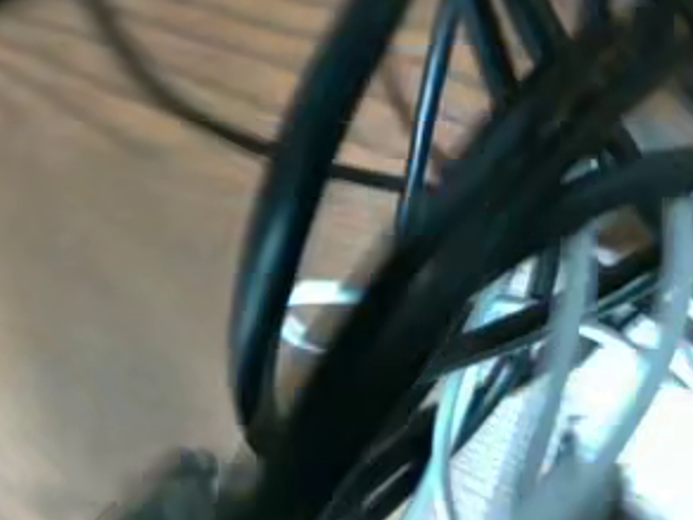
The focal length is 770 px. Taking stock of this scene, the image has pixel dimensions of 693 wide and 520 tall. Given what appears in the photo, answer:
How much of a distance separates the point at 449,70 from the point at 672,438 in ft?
0.356

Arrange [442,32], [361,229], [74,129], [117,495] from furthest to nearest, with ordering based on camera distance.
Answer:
[117,495], [74,129], [361,229], [442,32]

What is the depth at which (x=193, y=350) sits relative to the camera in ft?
0.986

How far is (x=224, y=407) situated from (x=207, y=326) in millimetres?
34

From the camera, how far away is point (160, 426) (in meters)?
0.332

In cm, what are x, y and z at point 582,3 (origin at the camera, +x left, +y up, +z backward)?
(-5.1, 5.5, -16.3)

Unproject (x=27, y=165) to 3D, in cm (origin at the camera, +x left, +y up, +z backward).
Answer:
(13.7, 4.1, -33.2)

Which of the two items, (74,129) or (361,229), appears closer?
(361,229)

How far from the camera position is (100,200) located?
0.307 m

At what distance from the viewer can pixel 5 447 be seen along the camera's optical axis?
436 mm

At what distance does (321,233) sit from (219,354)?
0.256 ft

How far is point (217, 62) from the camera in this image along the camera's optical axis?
245 mm

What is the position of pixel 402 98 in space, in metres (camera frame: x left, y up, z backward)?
(-0.015, 0.044, -0.207)

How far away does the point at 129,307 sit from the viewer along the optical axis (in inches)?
12.51

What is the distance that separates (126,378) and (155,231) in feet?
0.261

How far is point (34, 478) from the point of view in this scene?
0.424m

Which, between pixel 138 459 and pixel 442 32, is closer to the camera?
pixel 442 32

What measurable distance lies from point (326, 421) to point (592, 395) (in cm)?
12.7

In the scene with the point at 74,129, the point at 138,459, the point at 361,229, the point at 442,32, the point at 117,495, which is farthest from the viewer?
the point at 117,495

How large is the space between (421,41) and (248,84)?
0.066 meters

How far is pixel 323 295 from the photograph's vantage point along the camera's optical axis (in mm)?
246

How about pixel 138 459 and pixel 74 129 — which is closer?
pixel 74 129

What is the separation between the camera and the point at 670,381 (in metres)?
0.185
